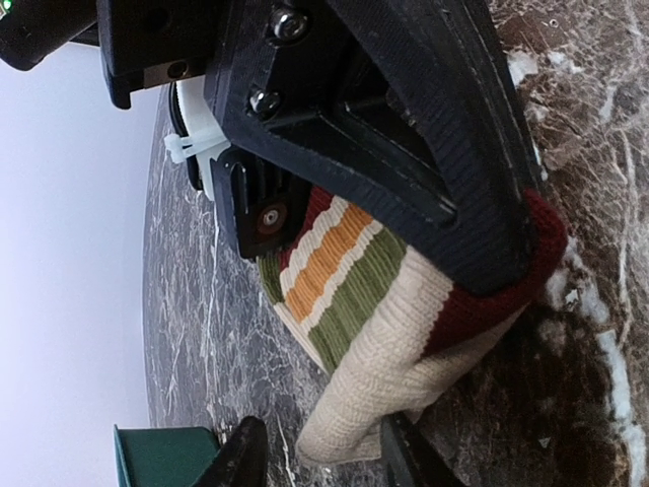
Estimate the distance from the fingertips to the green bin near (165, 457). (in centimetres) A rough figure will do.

Close to 20 cm.

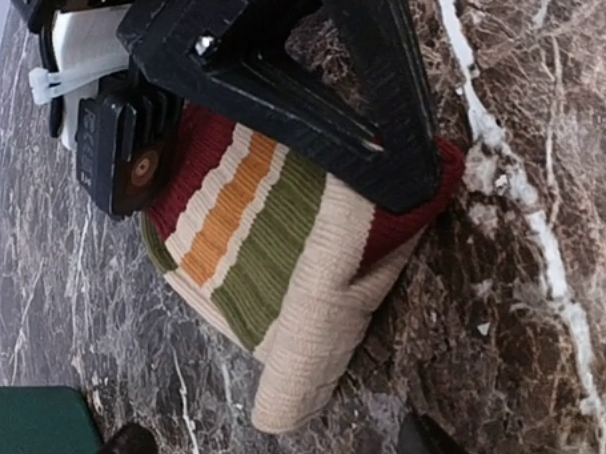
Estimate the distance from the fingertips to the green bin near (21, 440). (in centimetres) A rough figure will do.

Close to 21 cm.

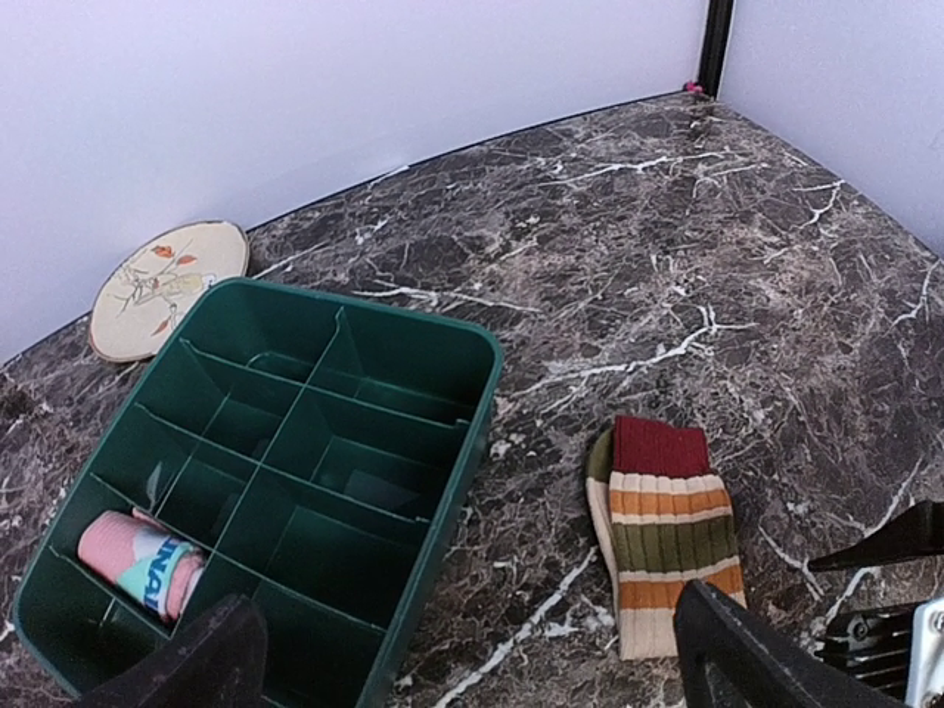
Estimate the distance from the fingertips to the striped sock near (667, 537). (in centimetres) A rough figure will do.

Close to 24 cm.

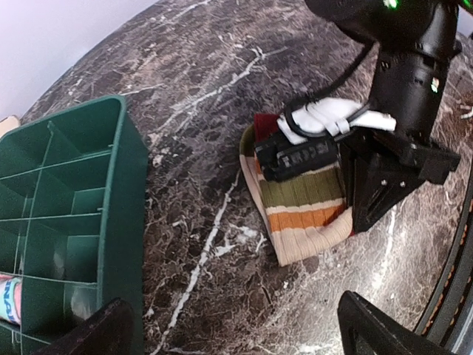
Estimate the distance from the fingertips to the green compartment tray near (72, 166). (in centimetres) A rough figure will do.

Close to 23 cm.

